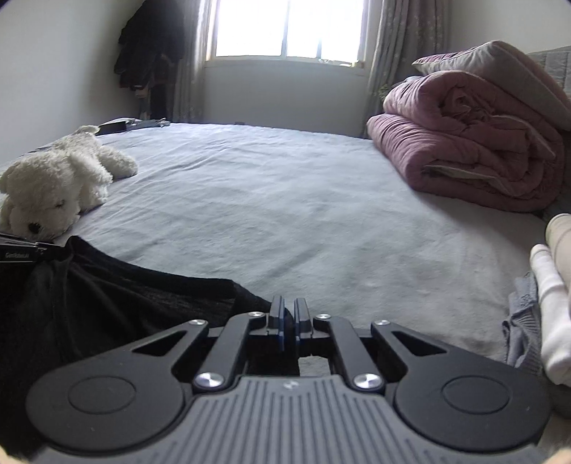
Which is the far one, the black garment near <106, 305> or the grey bed near <305, 215>?
1: the black garment
2: the grey bed
-> 2
Which is the far one, the rolled pink quilt near <468, 142> or the surface at <216, 252>?
1: the rolled pink quilt near <468, 142>
2: the surface at <216, 252>
-> 1
Which is the far one, the surface at <216, 118> or the surface at <188, 190>?
1: the surface at <188, 190>
2: the surface at <216, 118>
-> 2
Which is the far one, the surface at <470, 88> or the surface at <317, 366>?
1: the surface at <470, 88>
2: the surface at <317, 366>
-> 1
What depth would a depth sensor at the camera report for the surface at <288, 108>?
1: 789.0 cm
2: 403.9 cm
3: 206.8 cm
4: 1541.3 cm
-> 3
